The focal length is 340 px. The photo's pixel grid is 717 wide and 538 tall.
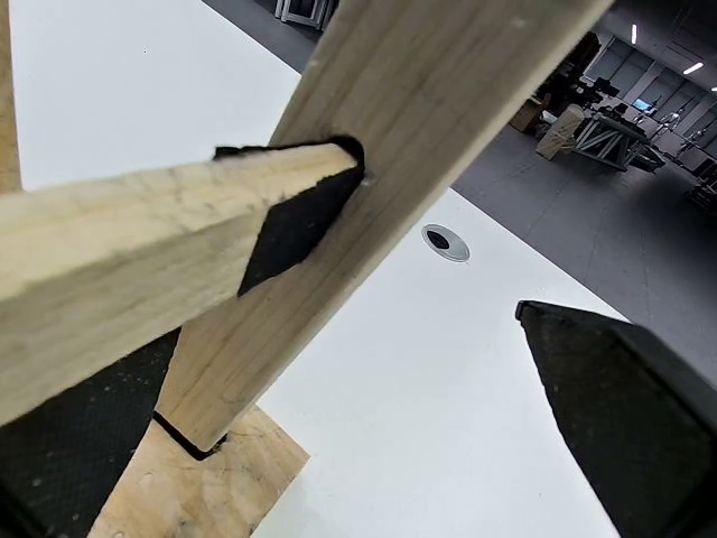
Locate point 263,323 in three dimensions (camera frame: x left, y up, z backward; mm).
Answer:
(29, -10, -108)

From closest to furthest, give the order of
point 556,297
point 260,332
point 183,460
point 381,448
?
point 260,332 < point 183,460 < point 381,448 < point 556,297

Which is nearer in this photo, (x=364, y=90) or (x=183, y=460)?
(x=364, y=90)

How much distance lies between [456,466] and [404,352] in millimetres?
76

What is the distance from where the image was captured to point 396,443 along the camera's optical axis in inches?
7.62

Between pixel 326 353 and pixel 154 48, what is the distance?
435 millimetres

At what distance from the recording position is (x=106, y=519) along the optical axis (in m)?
0.119

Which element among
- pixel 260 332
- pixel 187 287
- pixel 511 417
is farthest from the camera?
pixel 511 417

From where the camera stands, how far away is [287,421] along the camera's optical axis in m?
0.178

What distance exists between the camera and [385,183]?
0.265ft

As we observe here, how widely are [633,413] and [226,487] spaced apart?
0.463 feet

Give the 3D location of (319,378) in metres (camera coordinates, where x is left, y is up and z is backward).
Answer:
(0.020, -0.052, -0.202)

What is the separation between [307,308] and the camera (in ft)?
0.329

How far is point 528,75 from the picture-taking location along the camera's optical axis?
6.7 centimetres

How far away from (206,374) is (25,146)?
24.2cm

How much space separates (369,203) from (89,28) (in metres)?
0.503

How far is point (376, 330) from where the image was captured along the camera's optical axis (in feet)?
0.801

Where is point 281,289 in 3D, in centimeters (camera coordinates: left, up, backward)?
(2.1, 0.0, -10.1)

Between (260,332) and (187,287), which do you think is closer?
(187,287)

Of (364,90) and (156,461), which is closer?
(364,90)

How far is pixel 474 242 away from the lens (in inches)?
15.27

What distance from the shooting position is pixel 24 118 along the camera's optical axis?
250mm
